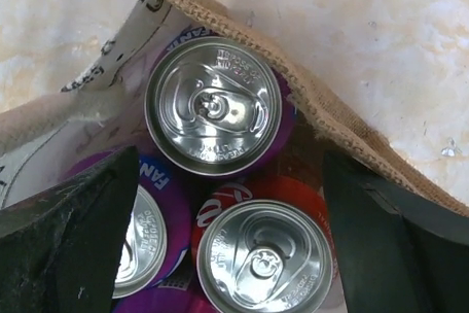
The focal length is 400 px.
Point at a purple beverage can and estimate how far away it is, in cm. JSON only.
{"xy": [156, 244], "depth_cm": 16.4}
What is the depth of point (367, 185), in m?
0.106
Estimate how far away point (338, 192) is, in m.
0.128
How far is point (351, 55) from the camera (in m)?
0.261
